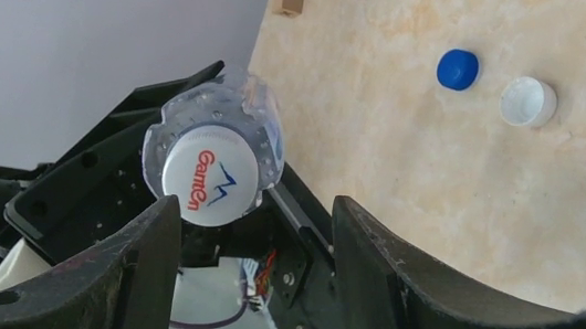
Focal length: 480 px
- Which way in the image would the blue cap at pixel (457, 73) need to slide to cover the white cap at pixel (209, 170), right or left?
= left
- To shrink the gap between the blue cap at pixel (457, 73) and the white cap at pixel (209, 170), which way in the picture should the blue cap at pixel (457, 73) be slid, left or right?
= left
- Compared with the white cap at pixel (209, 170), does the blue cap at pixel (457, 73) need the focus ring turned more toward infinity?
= yes
